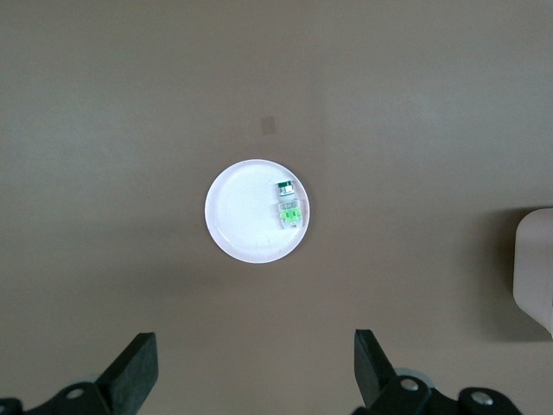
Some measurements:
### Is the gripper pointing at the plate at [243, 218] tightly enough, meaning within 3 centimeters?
Nope

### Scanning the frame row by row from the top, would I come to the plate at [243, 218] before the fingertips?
Yep

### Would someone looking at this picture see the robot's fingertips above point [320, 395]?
Yep

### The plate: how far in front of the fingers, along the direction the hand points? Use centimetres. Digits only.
44.4

